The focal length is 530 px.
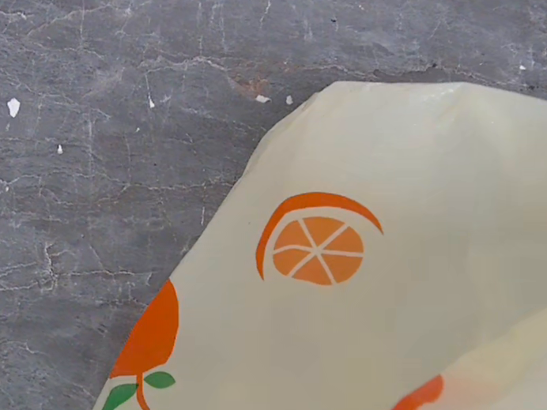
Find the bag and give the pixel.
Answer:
[428, 293]

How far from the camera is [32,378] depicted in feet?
0.656

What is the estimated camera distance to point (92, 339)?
0.215 metres

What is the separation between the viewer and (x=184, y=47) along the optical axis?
29.6 centimetres

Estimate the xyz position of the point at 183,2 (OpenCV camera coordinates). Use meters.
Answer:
(-0.053, -0.107, 0.309)

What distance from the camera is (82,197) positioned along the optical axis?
242 mm

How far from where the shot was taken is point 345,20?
1.098 ft

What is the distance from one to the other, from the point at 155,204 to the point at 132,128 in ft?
0.136

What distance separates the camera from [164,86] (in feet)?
0.924

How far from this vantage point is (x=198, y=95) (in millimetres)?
285

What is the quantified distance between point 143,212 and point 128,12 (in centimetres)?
11.7

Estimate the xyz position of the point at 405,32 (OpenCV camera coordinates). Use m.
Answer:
(0.067, -0.089, 0.342)

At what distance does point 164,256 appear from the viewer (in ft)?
0.791
